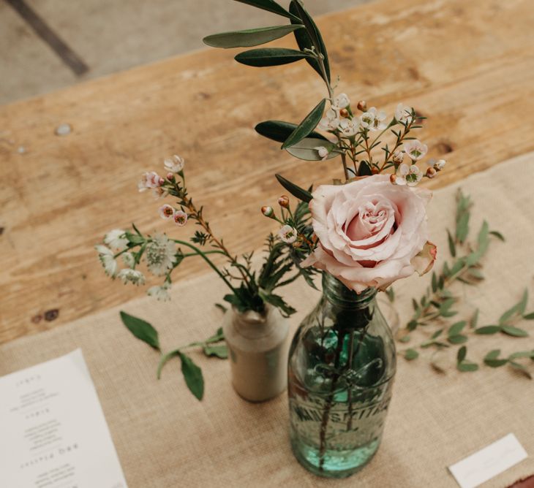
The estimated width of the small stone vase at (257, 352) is 5.1 centimetres.
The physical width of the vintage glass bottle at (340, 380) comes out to 8.3 centimetres.
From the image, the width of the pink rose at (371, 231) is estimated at 7.7 centimetres.
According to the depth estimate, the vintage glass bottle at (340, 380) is 79.6 centimetres from the camera.
